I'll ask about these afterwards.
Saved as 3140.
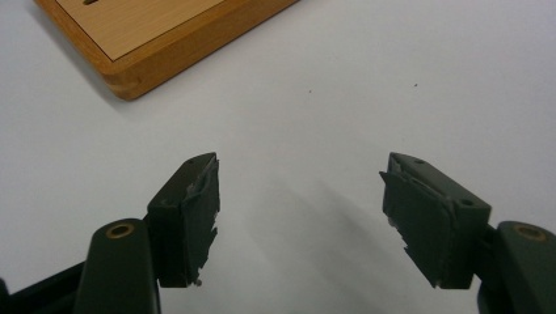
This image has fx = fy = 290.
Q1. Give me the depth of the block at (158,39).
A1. Looks like 145 millimetres.

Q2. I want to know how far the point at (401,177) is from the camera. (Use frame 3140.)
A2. I'd estimate 84 millimetres.

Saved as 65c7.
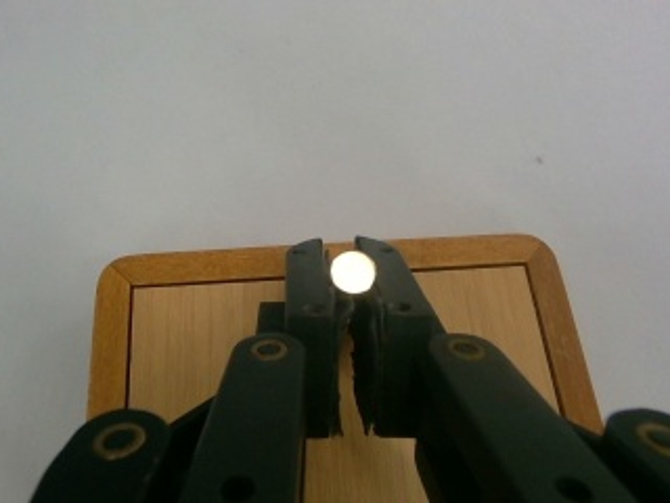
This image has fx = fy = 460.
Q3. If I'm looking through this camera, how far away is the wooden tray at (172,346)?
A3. 90 millimetres or so.

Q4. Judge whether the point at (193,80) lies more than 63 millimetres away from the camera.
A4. Yes

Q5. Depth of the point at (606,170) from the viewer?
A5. Close to 168 millimetres.

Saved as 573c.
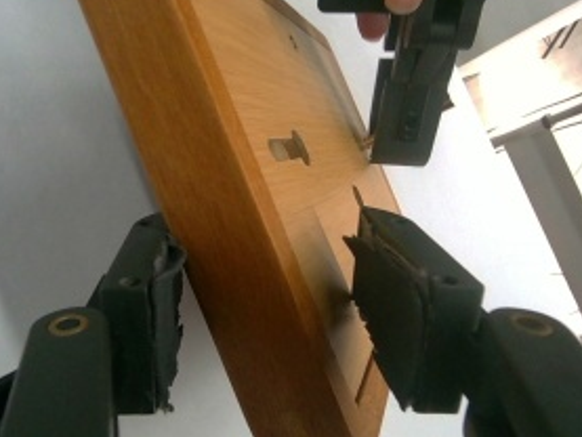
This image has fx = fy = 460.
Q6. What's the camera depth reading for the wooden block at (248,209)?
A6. Its depth is about 79 millimetres.

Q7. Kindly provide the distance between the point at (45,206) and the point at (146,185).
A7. Straight line: 38 millimetres.

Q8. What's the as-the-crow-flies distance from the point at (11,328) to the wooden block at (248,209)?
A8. roughly 86 millimetres

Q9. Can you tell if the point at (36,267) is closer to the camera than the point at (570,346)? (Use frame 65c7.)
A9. No

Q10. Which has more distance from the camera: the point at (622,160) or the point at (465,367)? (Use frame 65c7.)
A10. Farther: the point at (622,160)

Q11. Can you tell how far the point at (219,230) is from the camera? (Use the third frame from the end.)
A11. Roughly 123 millimetres.

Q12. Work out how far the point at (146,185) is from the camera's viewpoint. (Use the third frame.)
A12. It's about 162 millimetres away.

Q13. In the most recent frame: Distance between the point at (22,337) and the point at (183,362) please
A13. About 53 millimetres.

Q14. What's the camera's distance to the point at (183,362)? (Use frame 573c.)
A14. That's 152 millimetres.

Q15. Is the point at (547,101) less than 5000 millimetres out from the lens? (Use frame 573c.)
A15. Yes

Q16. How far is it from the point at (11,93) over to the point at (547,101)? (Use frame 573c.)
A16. My estimate is 3533 millimetres.

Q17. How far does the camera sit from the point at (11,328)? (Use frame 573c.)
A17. Depth: 118 millimetres.

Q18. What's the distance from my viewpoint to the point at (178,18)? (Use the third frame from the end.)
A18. Depth: 154 millimetres.

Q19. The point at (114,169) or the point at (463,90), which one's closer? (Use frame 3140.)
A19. The point at (114,169) is closer.

